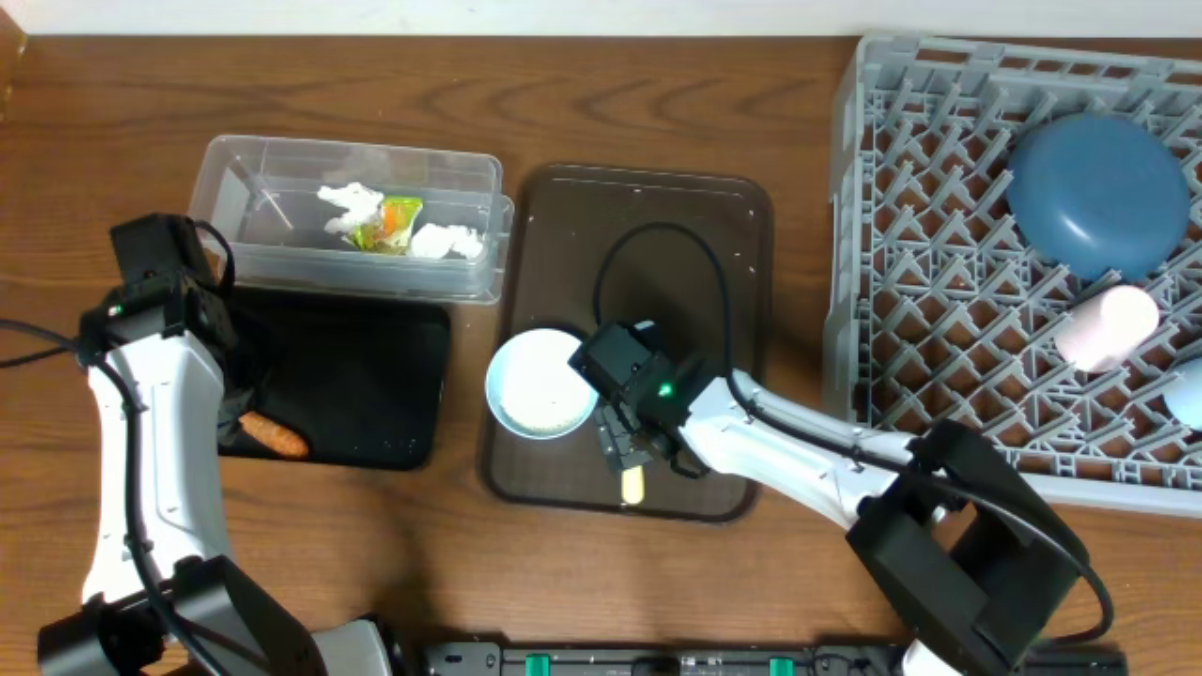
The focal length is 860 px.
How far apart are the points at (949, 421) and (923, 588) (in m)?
0.093
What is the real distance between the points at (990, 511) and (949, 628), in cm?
8.0
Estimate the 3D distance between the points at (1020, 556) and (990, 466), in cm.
5.3
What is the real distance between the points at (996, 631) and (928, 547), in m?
0.059
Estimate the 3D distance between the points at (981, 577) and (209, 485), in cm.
43.5
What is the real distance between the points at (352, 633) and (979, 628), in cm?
44.9
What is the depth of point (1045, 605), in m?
0.463
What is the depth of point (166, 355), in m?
0.517
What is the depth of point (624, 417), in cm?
81.9
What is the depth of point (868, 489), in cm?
47.8
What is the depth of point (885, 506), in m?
0.461
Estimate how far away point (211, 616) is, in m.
0.405
